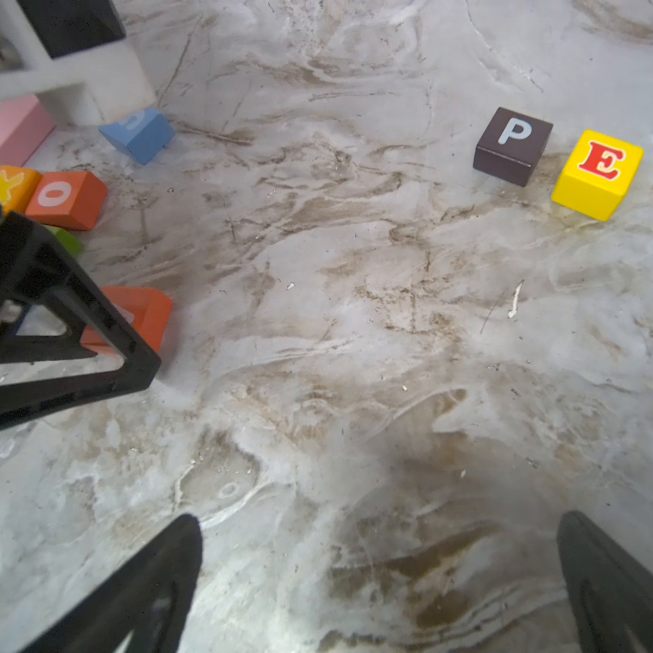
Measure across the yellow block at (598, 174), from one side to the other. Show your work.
Real size ≈ 2.9 cm
Edge pixels: (567, 161), (628, 188)
Size in pixels = sqrt((628 - 567)^2 + (188 - 161)^2) = 67 px
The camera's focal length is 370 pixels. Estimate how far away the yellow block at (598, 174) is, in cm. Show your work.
Depth = focal length * real size / size in pixels = 370 * 2.9 / 67 = 16.0 cm
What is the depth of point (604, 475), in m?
0.14
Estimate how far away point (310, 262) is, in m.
0.19
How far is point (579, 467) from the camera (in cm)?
14.5
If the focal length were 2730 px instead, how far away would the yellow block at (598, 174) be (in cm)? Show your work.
Depth = focal length * real size / size in pixels = 2730 * 2.9 / 67 = 118.2 cm
